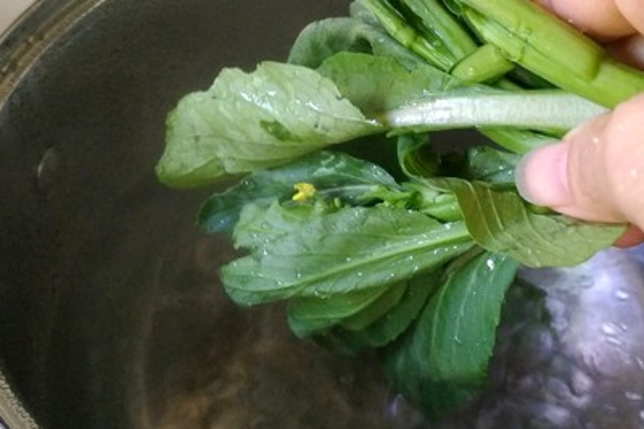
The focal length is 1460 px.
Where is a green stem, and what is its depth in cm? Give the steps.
Pixel: (493, 112)
Opposite edges: (372, 116), (604, 108)
Size in the image = √((604 − 372)² + (116 − 108)²) = 232 px
Real size ≈ 5.2 cm
Distance from the camera = focal length × real size ÷ size in the image = 1460 × 5.2 ÷ 232 = 32.7 cm
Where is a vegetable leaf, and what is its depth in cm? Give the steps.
Pixel: (335, 249)
Opposite edges: (222, 271), (470, 239)
Size in the image = √((470 − 222)² + (271 − 239)²) = 250 px
Real size ≈ 6.0 cm
Distance from the camera = focal length × real size ÷ size in the image = 1460 × 6.0 ÷ 250 = 35.0 cm
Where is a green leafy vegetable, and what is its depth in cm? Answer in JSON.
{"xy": [361, 66], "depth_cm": 33.5}
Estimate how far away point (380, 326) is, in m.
0.382
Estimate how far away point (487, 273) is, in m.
0.370
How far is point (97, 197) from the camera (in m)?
0.417
